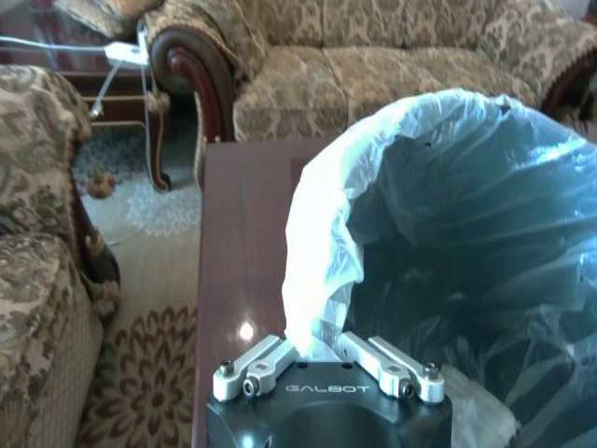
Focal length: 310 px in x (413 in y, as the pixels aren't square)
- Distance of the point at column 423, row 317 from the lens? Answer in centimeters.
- roughly 32.2 cm
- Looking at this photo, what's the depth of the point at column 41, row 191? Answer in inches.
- roughly 30.7 in
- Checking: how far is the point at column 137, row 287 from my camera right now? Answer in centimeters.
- roughly 126.7 cm
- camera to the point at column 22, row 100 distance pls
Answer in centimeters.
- roughly 74.5 cm
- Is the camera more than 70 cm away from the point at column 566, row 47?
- yes
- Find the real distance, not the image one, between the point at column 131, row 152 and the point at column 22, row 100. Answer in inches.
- roughly 42.2 in
